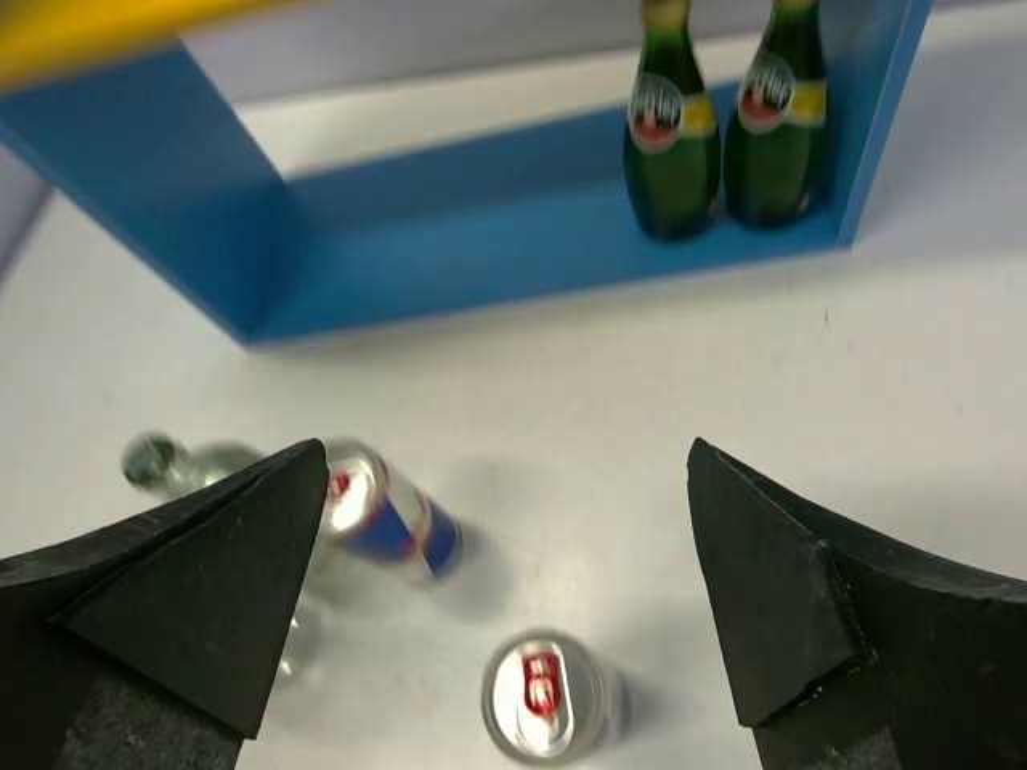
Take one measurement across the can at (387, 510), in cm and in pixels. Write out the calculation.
Physical size ≈ 4.7 cm
Edges: (352, 551), (411, 483)
Size in pixels = √((411 - 352)² + (551 - 483)²) = 90 px
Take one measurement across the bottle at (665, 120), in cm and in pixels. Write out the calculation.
Physical size ≈ 5.6 cm
Edges: (628, 120), (714, 120)
Size in pixels = 714 - 628 = 86 px
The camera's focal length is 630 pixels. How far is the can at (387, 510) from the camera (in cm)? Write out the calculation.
Distance from the camera = focal length × physical size / size in pixels = 630 × 4.7 / 90 = 32.9 cm
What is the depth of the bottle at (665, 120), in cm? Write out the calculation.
Distance from the camera = focal length × physical size / size in pixels = 630 × 5.6 / 86 = 41.0 cm
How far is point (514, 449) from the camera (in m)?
0.453
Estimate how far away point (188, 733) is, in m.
0.091
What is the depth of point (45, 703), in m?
0.065
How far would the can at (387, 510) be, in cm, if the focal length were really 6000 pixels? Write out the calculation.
Distance from the camera = focal length × physical size / size in pixels = 6000 × 4.7 / 90 = 313.3 cm
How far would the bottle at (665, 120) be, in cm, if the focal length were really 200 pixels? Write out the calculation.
Distance from the camera = focal length × physical size / size in pixels = 200 × 5.6 / 86 = 13.0 cm
